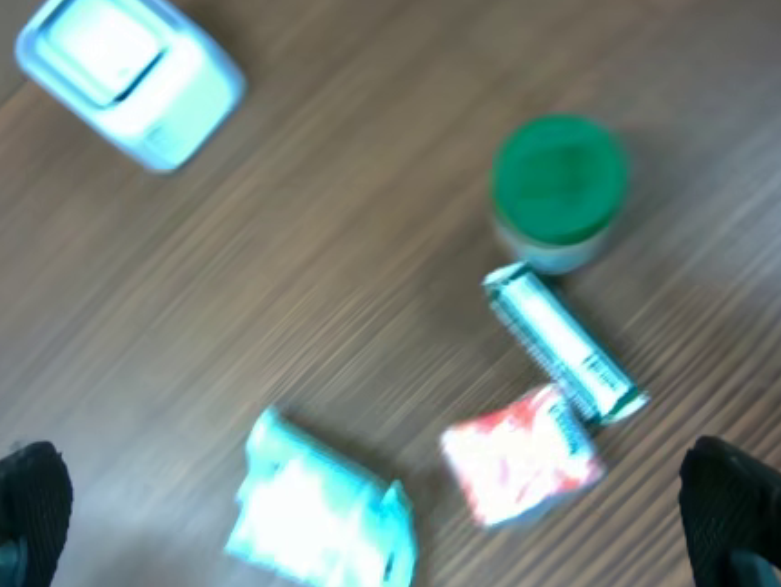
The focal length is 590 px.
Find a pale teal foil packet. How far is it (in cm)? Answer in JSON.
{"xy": [322, 529], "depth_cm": 32.2}
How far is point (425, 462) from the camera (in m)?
0.356
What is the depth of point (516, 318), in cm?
33.7
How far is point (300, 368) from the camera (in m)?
0.394
